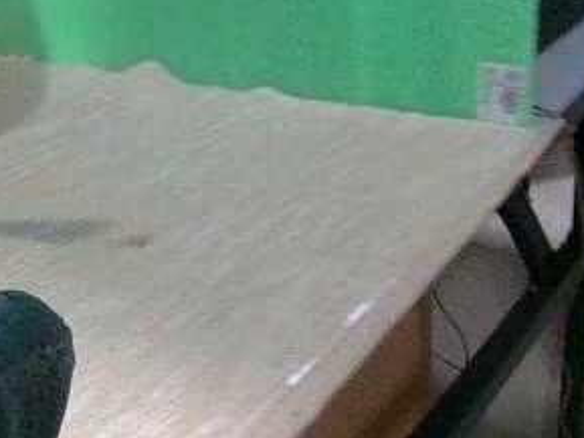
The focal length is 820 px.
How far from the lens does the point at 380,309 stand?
0.274 metres

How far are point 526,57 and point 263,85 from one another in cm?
14.1

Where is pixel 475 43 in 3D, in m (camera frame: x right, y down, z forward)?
(0.079, -0.075, 0.357)

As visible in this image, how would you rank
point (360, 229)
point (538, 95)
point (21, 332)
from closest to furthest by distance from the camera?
point (21, 332), point (360, 229), point (538, 95)

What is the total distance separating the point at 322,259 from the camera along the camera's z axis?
290mm

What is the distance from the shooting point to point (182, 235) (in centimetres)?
31.3

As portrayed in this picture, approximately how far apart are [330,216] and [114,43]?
23.1 cm

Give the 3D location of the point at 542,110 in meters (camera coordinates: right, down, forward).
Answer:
(0.117, -0.050, 0.387)

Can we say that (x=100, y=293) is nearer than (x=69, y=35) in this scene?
Yes

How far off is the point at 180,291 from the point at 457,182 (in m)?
0.124

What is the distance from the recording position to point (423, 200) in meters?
0.322

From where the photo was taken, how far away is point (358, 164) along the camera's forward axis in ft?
1.154

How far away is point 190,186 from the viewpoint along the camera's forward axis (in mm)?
350

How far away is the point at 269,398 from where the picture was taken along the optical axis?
0.234m

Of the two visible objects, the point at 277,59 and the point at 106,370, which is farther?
the point at 277,59

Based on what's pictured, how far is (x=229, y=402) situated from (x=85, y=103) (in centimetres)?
26.6

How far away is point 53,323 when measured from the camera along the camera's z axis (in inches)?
3.67

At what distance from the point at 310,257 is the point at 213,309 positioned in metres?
0.042

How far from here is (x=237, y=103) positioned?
425 millimetres

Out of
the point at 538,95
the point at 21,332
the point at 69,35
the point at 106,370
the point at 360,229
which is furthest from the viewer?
the point at 69,35

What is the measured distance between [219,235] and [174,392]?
0.282ft

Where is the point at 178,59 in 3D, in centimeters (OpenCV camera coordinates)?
(-6.3, -8.8, 46.2)

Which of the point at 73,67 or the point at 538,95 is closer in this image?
the point at 538,95
